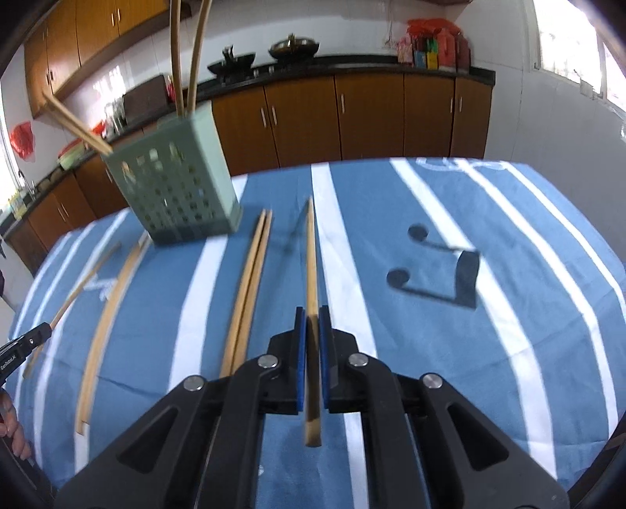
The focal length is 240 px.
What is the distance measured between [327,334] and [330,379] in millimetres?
23

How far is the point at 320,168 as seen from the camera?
14.16 inches

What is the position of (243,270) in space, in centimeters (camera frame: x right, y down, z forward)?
(-6.6, 1.5, 22.4)

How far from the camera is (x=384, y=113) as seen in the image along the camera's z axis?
1189 millimetres

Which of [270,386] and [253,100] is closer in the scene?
[270,386]

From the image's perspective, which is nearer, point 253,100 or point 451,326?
point 451,326

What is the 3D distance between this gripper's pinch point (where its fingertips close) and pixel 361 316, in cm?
6.0

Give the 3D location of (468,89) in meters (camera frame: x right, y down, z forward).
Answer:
(1.031, -1.094, 1.040)

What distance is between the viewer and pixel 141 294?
0.21 meters

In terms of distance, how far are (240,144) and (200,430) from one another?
1.41 metres

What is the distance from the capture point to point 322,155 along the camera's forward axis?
53.34 inches

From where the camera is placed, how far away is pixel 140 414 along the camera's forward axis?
123 mm

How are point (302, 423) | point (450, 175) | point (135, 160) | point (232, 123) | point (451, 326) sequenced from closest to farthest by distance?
point (302, 423)
point (451, 326)
point (135, 160)
point (450, 175)
point (232, 123)

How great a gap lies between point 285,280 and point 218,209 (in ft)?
0.36

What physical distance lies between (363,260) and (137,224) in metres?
0.36

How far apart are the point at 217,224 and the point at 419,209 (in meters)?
0.24

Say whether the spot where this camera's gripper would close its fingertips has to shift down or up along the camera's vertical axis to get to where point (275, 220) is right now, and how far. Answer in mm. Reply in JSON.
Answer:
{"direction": "up", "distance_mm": 77}

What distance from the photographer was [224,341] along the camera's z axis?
0.562ft

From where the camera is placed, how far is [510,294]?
0.16m

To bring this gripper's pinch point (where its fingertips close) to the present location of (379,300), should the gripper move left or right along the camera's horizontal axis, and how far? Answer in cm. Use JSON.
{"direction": "right", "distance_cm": 5.3}

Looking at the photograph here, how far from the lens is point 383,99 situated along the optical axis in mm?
1127

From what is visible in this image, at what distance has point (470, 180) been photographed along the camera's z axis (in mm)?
308

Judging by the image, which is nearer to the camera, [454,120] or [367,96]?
[367,96]

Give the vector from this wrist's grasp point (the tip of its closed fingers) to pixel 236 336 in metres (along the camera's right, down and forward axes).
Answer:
(-0.059, 0.025, 0.040)

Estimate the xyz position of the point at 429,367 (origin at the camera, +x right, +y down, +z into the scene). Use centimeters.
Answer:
(8.1, 7.7, 13.8)

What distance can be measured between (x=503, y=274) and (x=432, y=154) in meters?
1.55

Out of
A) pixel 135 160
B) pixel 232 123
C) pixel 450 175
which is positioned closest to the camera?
pixel 135 160
